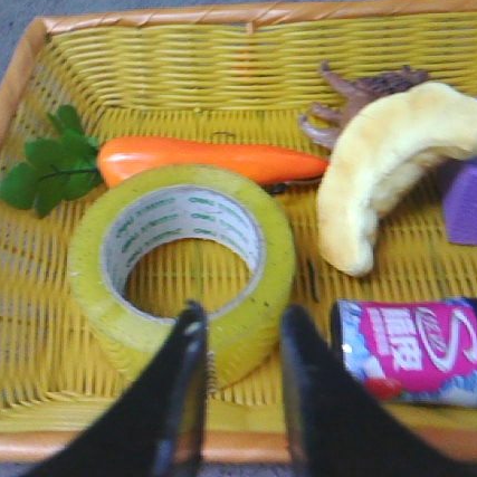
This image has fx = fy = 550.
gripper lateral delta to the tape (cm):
left: 4
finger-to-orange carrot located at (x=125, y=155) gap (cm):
23
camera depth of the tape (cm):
30
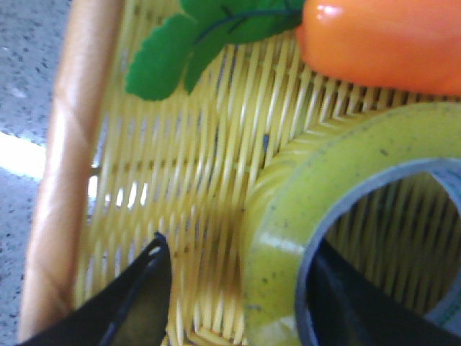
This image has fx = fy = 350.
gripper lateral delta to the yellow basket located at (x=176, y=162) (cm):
left: 2
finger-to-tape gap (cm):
5
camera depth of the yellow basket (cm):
13
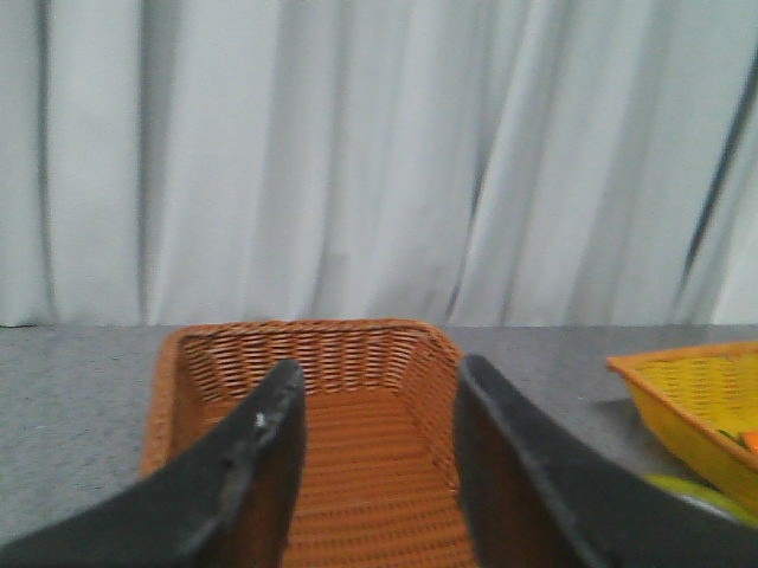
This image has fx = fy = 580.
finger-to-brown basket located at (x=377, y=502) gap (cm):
32
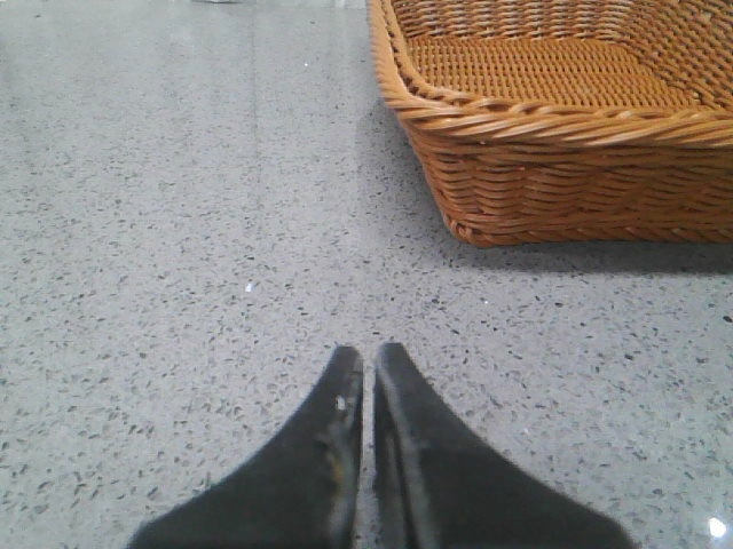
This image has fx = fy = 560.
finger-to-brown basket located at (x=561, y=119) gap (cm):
11
